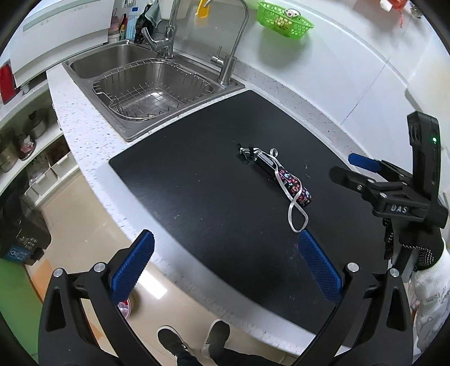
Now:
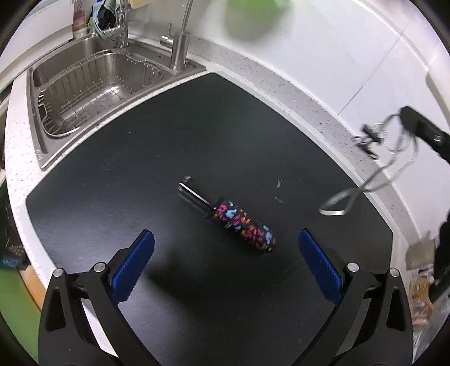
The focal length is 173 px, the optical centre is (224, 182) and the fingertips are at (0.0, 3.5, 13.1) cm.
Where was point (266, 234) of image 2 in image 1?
[306, 192]
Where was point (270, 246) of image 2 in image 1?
[308, 199]
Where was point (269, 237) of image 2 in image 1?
[308, 194]
